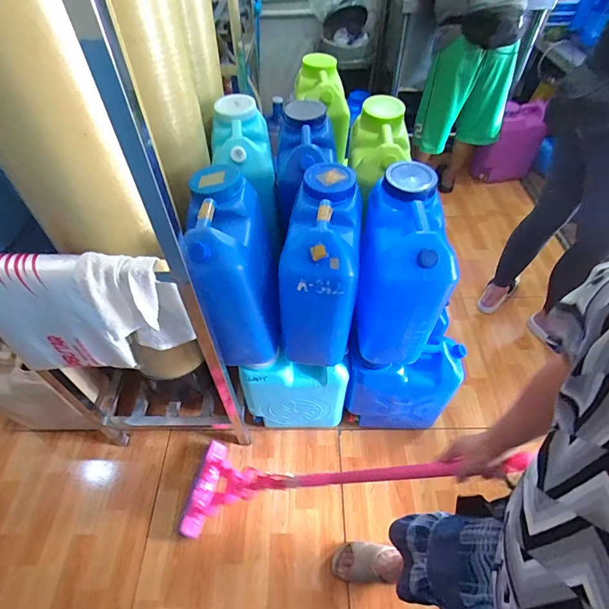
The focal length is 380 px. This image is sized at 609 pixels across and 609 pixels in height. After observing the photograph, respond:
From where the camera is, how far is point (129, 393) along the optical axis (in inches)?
50.87

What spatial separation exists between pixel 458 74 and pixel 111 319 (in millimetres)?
2156

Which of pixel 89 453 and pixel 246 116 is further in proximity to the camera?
pixel 89 453

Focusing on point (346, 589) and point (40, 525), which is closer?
point (346, 589)

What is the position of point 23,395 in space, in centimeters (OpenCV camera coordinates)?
(-85.2, 27.5, 114.2)

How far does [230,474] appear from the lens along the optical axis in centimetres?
117.0

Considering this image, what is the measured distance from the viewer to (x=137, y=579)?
1.132m

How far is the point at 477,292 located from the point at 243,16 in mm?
1617

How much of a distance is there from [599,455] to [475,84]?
2426mm

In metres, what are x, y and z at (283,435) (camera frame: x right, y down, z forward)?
(-0.078, 0.489, 1.408)

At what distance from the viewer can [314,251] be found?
0.720m

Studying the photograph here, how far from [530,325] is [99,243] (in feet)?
5.888

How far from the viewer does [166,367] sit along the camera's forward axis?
44.25 inches

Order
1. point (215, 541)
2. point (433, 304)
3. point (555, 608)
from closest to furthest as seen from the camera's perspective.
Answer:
1. point (555, 608)
2. point (433, 304)
3. point (215, 541)

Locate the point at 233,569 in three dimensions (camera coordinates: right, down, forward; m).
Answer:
(-0.214, 0.802, 1.140)

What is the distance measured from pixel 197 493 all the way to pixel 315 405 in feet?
1.560

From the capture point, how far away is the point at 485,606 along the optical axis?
0.552 meters

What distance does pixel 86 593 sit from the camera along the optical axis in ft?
3.657

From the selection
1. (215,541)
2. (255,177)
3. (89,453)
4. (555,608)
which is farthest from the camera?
(89,453)

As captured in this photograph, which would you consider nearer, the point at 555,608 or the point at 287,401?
the point at 555,608

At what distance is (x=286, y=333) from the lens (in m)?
0.966

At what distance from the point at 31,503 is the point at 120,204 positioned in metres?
1.210

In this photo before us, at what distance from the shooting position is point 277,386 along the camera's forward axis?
114.4cm
